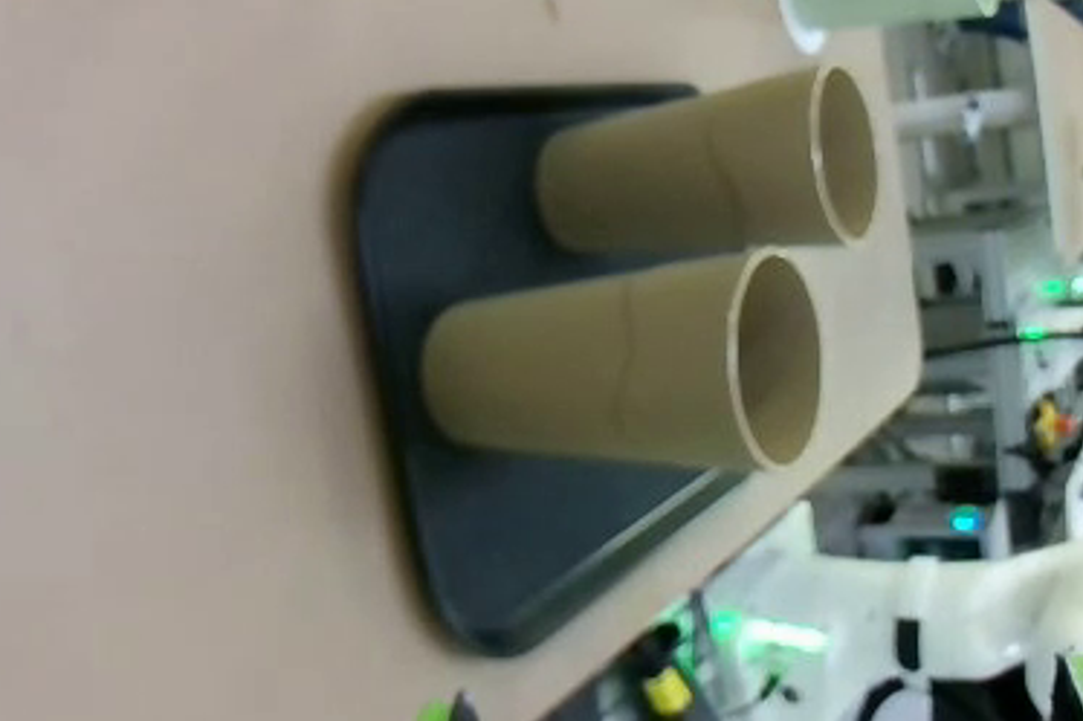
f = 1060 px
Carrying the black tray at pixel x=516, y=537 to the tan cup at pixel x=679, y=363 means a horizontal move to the right in the frame.
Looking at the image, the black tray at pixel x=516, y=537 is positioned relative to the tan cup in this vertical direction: down.
